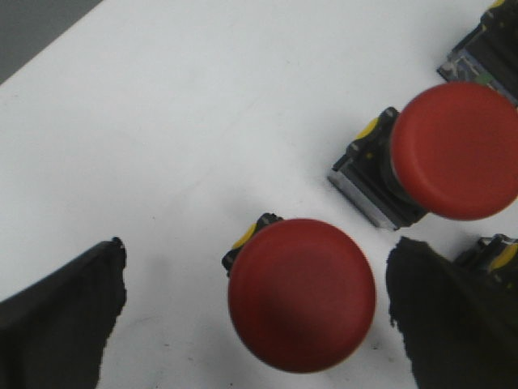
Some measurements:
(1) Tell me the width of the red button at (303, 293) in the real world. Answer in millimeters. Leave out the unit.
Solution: 38
